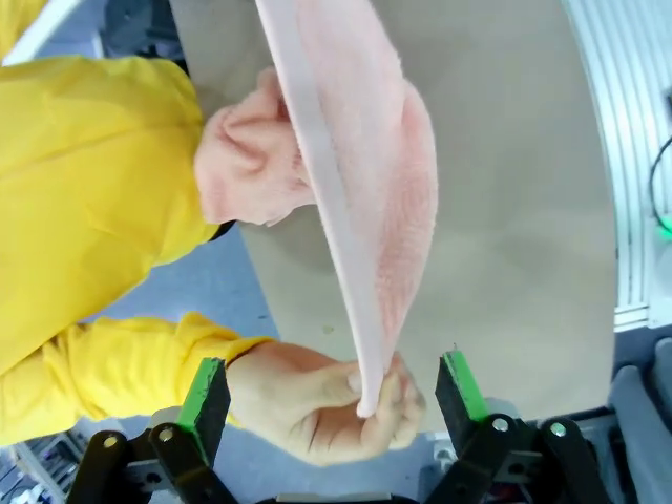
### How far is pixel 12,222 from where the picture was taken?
Approx. 31.8 cm.

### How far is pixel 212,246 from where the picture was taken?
Approx. 176.3 cm.

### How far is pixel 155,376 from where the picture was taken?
Approx. 33.0 cm.

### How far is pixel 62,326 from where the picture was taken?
Approx. 39.4 cm.

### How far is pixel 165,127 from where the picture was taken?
Approx. 51.7 cm.

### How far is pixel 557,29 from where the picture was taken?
Approx. 39.2 cm.

